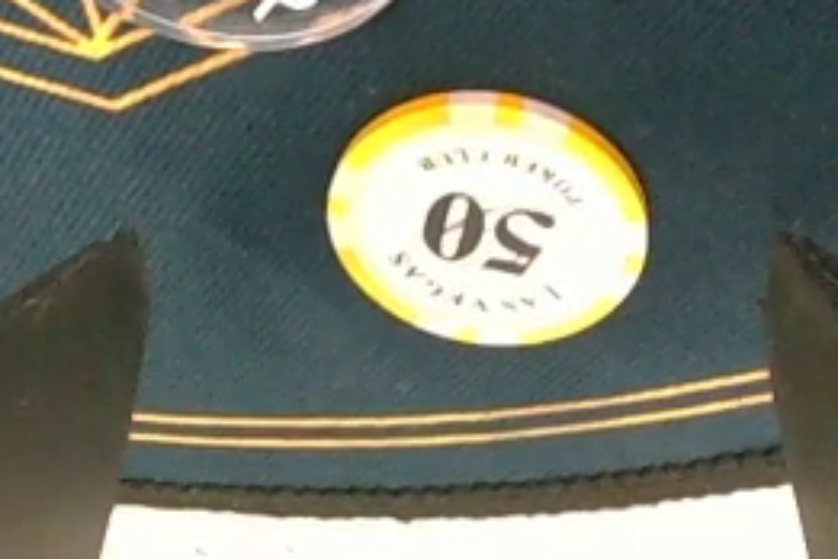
Any idea how wide the yellow disc located at [486, 220] is, in centimetres? Leave out the unit.
Answer:
4.0
